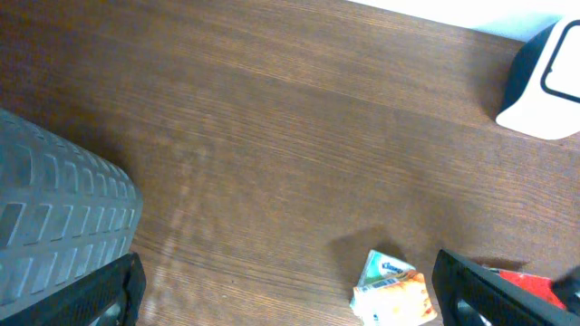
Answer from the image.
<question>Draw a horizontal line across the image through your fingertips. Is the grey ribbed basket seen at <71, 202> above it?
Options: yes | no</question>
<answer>yes</answer>
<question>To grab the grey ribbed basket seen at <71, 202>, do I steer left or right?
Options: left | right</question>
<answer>left</answer>
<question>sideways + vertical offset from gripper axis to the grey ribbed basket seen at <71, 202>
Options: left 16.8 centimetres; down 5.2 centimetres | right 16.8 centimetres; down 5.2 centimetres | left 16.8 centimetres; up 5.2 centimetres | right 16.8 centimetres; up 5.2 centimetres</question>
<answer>left 16.8 centimetres; down 5.2 centimetres</answer>
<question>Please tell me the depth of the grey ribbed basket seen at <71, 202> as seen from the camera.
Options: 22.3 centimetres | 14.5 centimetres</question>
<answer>22.3 centimetres</answer>
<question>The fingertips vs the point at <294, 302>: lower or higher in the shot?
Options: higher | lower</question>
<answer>higher</answer>
